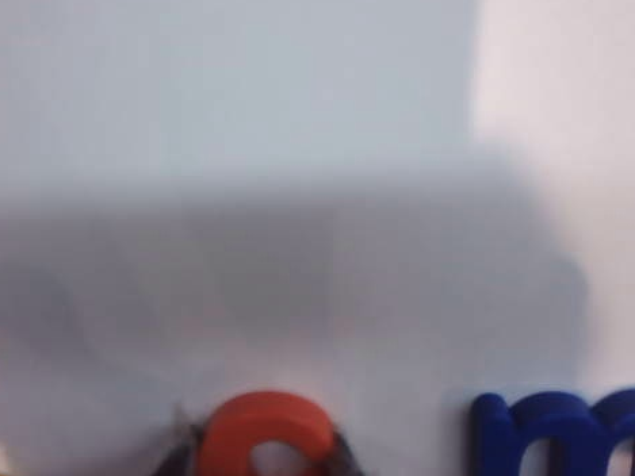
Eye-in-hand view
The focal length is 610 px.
The surface at (123, 300) sits 0.095 metres from the camera.
Measured point to point, the surface at (546, 2) and the surface at (123, 300) are 0.073 metres apart.
The direct distance between the surface at (60, 126) and the surface at (168, 249) works out to 0.023 metres.
The surface at (466, 299) sits 0.094 metres from the camera.
The distance between the camera and the surface at (467, 69) comes out to 0.081 metres.
Measured from the camera, the surface at (141, 50) is 0.081 metres away.
